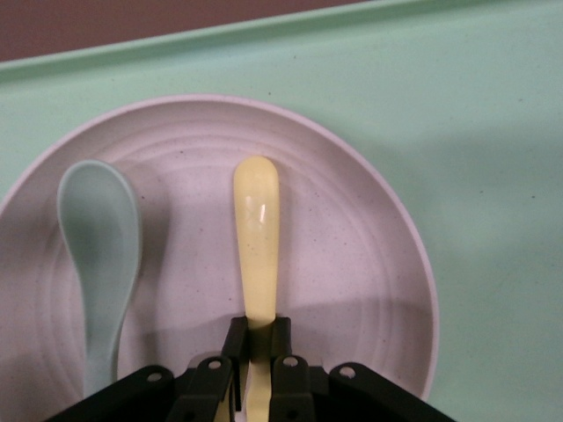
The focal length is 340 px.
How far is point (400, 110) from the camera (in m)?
0.16
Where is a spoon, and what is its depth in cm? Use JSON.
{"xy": [99, 255], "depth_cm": 15.7}
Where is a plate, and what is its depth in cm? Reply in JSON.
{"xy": [352, 255], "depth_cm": 16.2}
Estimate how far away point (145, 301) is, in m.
0.17
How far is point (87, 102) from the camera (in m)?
0.16
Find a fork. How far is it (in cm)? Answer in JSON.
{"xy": [257, 247], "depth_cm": 15.0}
